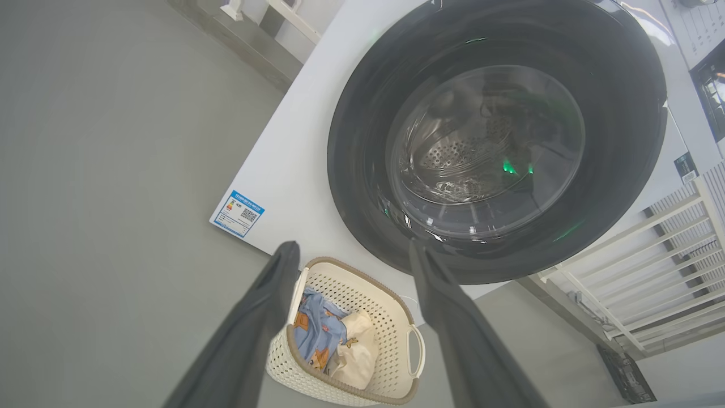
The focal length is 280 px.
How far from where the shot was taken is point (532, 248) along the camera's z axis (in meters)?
0.492

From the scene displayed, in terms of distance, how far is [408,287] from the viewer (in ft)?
2.093

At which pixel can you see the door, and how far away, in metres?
(363,141), 0.400 metres

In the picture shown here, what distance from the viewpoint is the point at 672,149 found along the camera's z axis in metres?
0.395

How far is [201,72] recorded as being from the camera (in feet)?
2.813

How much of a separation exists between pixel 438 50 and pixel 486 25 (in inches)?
2.31

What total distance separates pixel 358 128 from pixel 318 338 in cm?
36.7

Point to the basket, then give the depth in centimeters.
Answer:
[363,285], 61.4 centimeters

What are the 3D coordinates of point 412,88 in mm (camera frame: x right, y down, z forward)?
(68, -141, 363)

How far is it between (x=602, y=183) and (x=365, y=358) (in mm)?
509

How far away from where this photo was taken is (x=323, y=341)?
1.642 ft

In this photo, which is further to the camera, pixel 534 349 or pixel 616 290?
pixel 616 290

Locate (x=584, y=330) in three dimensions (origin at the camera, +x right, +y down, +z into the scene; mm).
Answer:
(1379, 819, 1670)

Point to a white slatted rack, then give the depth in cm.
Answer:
(651,249), 136.6 cm

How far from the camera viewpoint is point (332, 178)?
0.435m

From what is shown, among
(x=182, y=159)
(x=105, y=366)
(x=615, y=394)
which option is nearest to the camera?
(x=105, y=366)

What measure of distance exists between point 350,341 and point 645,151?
22.70 inches

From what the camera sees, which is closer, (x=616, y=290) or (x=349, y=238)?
(x=349, y=238)

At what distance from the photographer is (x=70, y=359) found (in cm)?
33.0

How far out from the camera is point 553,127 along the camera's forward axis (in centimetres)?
41.0
